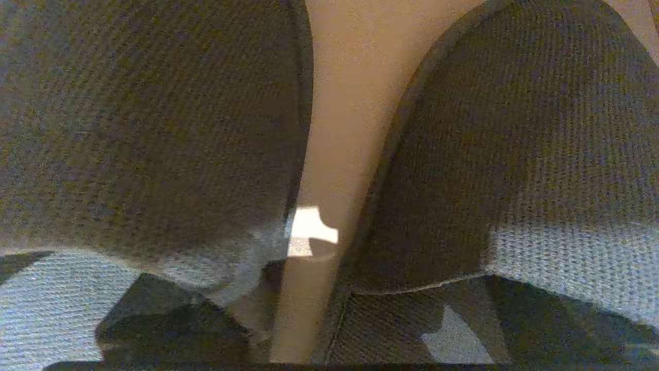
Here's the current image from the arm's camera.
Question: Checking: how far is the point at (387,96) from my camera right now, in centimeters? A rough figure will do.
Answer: 12

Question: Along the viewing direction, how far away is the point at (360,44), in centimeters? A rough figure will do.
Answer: 12

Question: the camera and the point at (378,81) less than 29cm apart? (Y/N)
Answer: Y

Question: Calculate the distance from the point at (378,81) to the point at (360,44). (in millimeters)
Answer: 15

